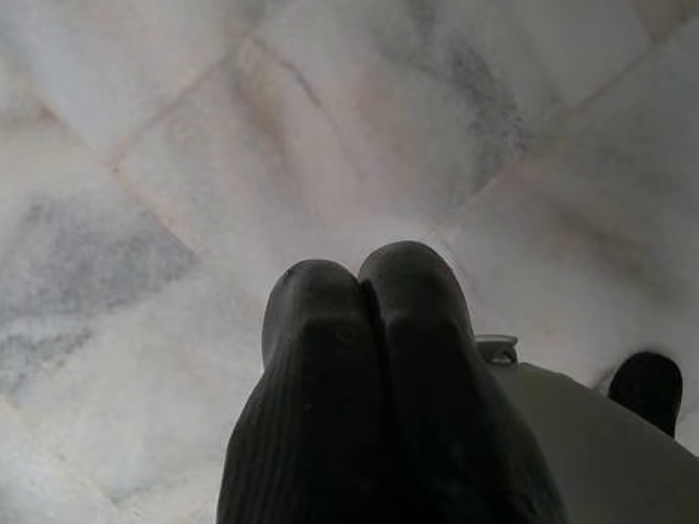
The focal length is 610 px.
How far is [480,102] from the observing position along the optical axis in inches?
24.58

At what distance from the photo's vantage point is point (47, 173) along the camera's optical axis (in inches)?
24.07

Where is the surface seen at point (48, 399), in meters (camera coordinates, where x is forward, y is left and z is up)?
(0.619, 0.316, -0.145)

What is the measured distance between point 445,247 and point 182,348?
291 millimetres

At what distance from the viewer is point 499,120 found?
625mm

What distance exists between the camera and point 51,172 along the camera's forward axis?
2.006 ft

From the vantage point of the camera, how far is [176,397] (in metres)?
0.62

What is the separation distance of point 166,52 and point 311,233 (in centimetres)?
23.9

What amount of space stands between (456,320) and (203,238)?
568 millimetres

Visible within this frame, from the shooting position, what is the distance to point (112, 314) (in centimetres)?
61.8

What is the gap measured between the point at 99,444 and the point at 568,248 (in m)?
0.53

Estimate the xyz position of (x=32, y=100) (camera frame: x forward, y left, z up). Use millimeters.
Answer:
(608, 330, 168)

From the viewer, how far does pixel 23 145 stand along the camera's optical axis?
1.999ft

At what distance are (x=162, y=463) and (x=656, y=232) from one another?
0.56 meters

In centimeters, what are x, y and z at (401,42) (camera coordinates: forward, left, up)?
(62.0, -5.2, 22.5)

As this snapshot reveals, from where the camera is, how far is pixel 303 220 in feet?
2.04

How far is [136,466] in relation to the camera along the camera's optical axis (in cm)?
62.4

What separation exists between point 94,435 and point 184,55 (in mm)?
407
